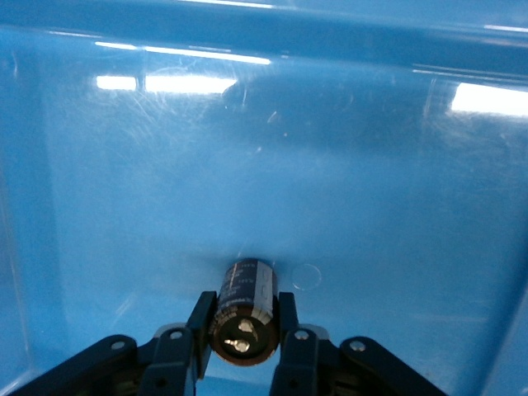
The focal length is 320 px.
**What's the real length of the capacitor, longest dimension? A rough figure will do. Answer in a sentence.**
I'd put the capacitor at 5 cm.

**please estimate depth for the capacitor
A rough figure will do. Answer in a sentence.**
The capacitor sits about 13 cm away.

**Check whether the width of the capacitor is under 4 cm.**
Yes

